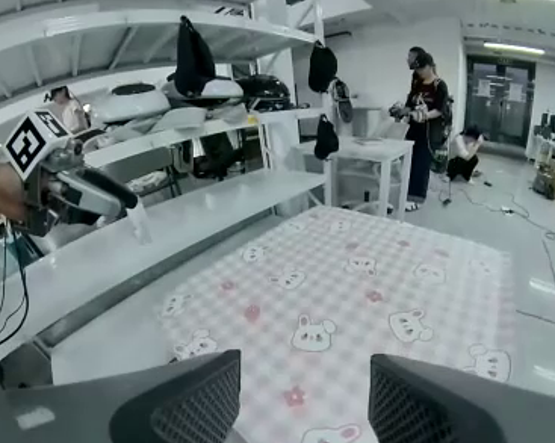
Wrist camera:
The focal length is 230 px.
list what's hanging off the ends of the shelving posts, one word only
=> Bags
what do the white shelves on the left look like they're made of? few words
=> Painted metal, by the look of it
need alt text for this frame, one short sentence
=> A gripper's view of a checked, cartoon-patterned cloth beside white shelving, with people in the background of a workroom.
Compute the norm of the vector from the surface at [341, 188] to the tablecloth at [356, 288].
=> About 1825mm, straight-line.
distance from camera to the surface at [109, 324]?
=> Approximately 1083mm.
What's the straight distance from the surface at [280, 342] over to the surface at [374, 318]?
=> Around 189mm.
